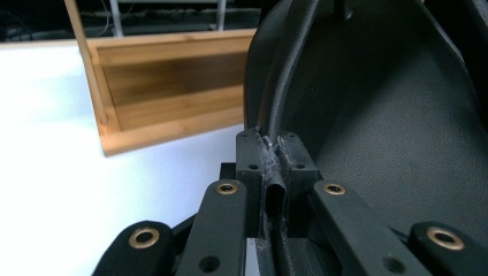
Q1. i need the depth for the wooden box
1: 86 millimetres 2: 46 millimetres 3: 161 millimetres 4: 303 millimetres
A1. 4

